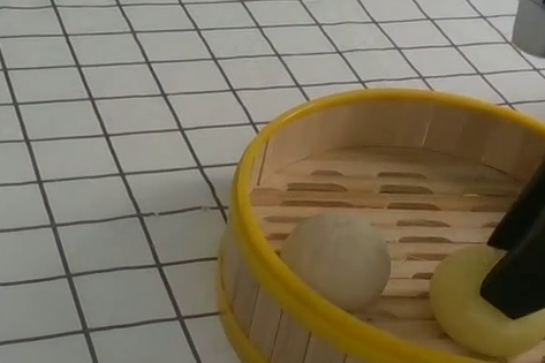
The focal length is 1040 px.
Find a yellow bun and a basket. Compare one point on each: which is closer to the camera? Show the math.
Yellow bun: pixel (475, 324), depth: about 46.9 cm
Basket: pixel (414, 157), depth: about 59.8 cm
Comparison: 46.9 < 59.8
Answer: yellow bun
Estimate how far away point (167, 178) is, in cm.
60.8
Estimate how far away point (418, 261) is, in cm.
52.9
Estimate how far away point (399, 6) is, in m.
0.82
